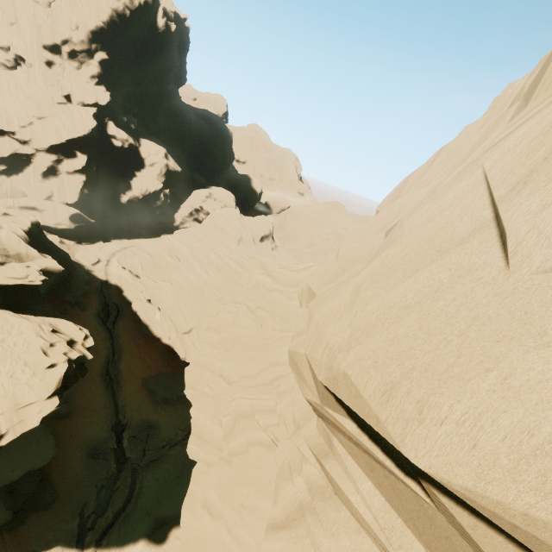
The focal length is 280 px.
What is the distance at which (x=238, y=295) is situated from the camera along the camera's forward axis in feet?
65.0

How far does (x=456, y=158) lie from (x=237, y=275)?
36036 millimetres

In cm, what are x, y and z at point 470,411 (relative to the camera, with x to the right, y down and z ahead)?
(106, 74, 151)

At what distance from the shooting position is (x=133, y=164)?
56.2 m

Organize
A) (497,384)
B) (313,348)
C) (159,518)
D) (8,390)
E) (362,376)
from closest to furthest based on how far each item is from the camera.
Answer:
(497,384) < (362,376) < (313,348) < (8,390) < (159,518)

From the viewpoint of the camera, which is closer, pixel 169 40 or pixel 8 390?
pixel 8 390

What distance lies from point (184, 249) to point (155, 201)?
22.5 m

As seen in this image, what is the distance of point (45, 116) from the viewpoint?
45.7 metres

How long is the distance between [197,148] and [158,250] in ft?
147

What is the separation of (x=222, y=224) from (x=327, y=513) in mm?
47275

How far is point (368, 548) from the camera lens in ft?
12.1

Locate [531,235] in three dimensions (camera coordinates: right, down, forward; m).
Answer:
(1.56, -0.24, 1.68)

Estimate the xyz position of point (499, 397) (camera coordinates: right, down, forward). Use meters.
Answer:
(1.16, 0.63, 1.43)

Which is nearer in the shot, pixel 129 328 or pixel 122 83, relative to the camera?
pixel 129 328

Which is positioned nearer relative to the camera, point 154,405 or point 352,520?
point 352,520

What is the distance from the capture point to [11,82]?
4772cm

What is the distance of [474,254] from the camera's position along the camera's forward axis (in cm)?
203

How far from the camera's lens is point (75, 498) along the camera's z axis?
23.8m

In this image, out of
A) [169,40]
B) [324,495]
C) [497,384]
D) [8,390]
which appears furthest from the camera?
[169,40]

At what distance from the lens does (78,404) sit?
29328 millimetres

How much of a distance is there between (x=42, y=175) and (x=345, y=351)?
60.6m

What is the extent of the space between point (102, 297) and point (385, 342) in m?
46.9

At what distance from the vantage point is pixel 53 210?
149 feet
